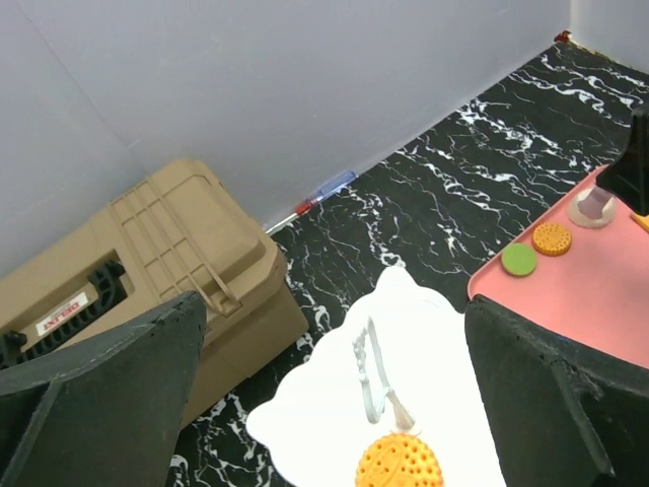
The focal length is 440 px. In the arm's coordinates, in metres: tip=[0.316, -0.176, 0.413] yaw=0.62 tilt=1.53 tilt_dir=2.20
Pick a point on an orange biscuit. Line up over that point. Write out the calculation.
Orange biscuit: pixel (398, 464)
Going straight down, the gripper lands at: (393, 417)
Error right in the image: about 0.001 m
Error up in the image: about -0.026 m
Image right, in the arm's axes = (cos(yaw), sin(yaw)) = (cos(0.62), sin(0.62)) = (0.814, 0.581)
Image up, in the arm's axes = (-sin(yaw), cos(yaw)) = (-0.581, 0.814)
Move = error right * image right + error up * image up = 0.001 * (0.814, 0.581) + (-0.026) * (-0.581, 0.814) = (0.016, -0.021) m
Target = tip + move = (0.316, -0.176) + (0.016, -0.021) = (0.332, -0.197) m
Length of the move = sqrt(0.016^2 + (-0.021)^2) = 0.026 m
Lined up to begin with (within 0.02 m)? 0.026 >= 0.02, so no
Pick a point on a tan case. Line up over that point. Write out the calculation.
Tan case: pixel (173, 240)
Going straight down, the gripper lands at: (393, 417)
Error right in the image: about -0.224 m
Error up in the image: about 0.209 m
Image right, in the arm's axes = (cos(yaw), sin(yaw)) = (cos(0.62), sin(0.62)) = (0.814, 0.581)
Image up, in the arm's axes = (-sin(yaw), cos(yaw)) = (-0.581, 0.814)
Move = error right * image right + error up * image up = -0.224 * (0.814, 0.581) + 0.209 * (-0.581, 0.814) = (-0.304, 0.040) m
Target = tip + move = (0.316, -0.176) + (-0.304, 0.040) = (0.012, -0.136) m
Length of the move = sqrt((-0.304)^2 + 0.040^2) = 0.307 m
Lined up to begin with (within 0.02 m)? 0.307 >= 0.02, so no
